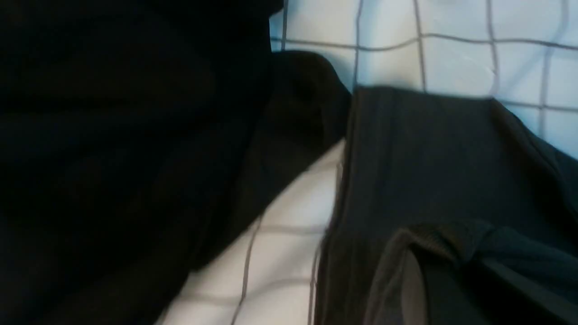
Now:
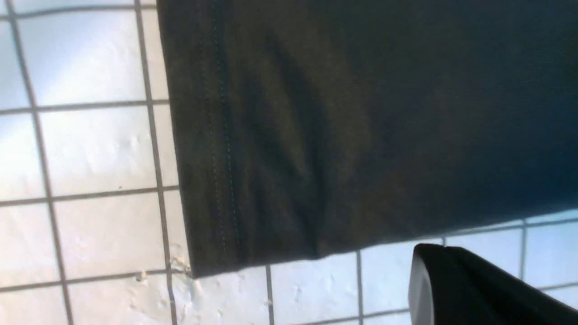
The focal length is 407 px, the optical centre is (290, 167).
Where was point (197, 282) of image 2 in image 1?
out of view
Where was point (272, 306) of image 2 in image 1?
out of view
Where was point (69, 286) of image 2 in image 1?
out of view
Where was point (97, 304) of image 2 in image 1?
out of view
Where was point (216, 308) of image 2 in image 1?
out of view
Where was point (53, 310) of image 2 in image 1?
out of view
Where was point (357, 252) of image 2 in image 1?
out of view
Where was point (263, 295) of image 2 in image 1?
out of view
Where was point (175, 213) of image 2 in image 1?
out of view
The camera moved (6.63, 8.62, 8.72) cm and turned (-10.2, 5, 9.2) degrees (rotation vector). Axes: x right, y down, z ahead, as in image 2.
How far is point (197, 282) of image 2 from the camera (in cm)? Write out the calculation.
Same point in image 1: out of view, so can't triangulate
Depth by eye ≈ 20.2 cm
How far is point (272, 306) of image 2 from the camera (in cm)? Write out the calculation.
Same point in image 1: out of view, so can't triangulate
Depth by eye ≈ 21.0 cm
